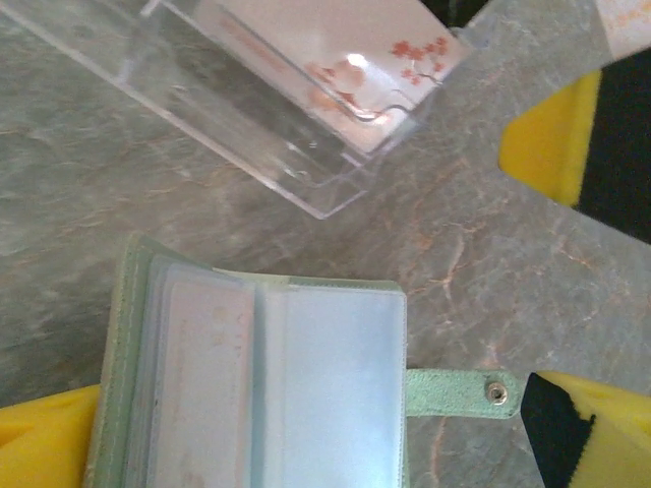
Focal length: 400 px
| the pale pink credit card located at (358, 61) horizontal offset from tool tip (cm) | 1.2 to the right |
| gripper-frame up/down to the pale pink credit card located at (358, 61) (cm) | 6.9 up |
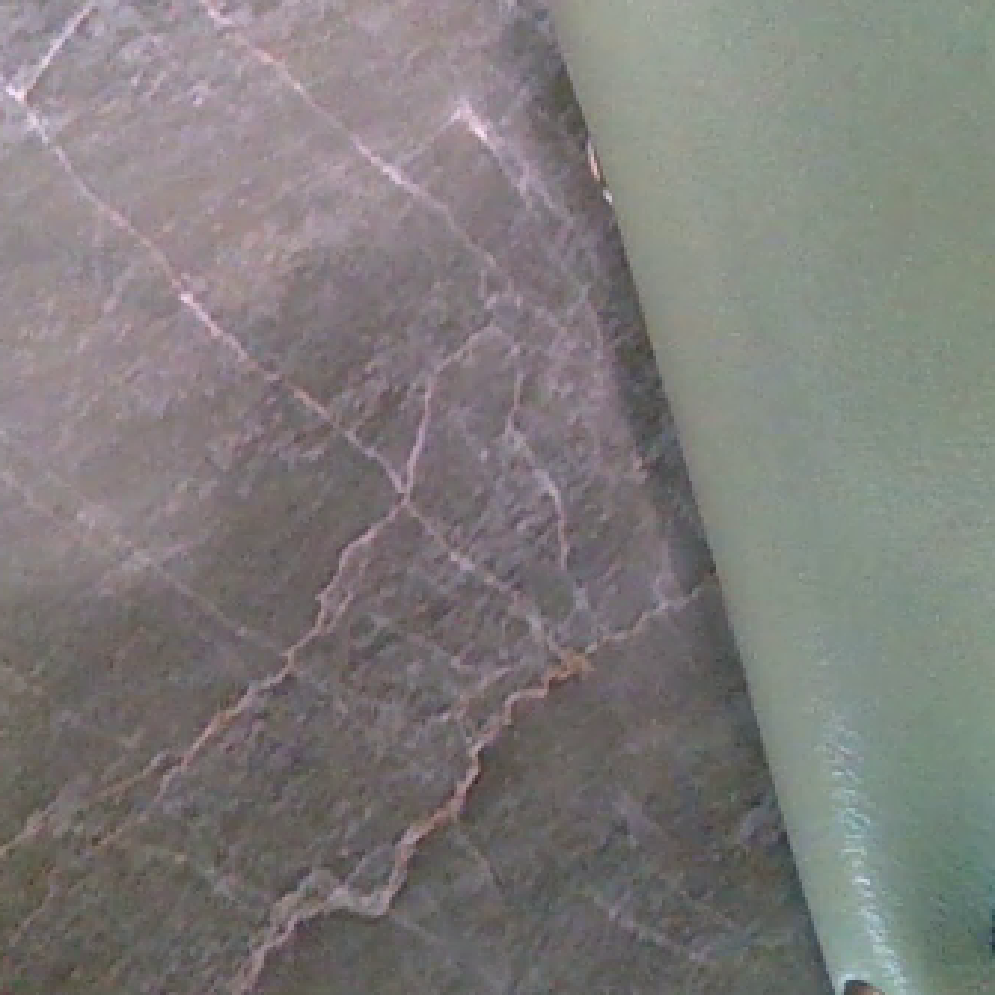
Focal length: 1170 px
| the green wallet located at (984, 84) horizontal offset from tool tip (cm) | 3.7 to the right |
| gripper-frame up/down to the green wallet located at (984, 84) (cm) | 5.9 up |
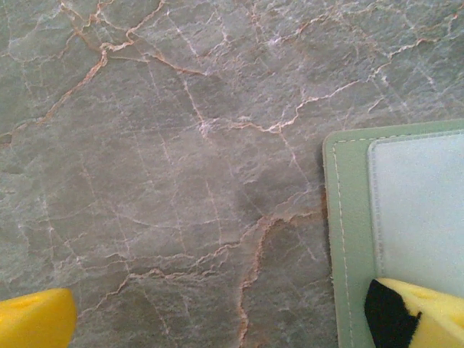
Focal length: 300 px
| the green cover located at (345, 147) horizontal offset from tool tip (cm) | 4.3 to the right |
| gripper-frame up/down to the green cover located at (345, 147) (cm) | 3.9 up |
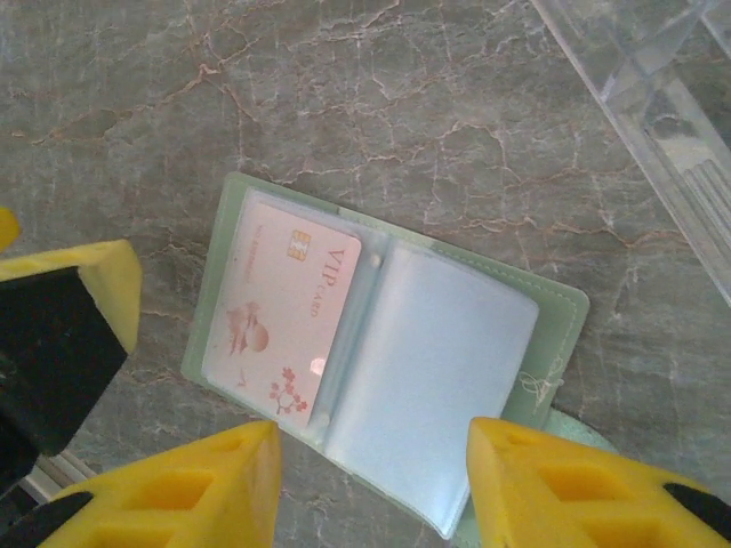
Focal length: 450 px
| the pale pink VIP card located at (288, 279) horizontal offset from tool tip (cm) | 3.5 to the left |
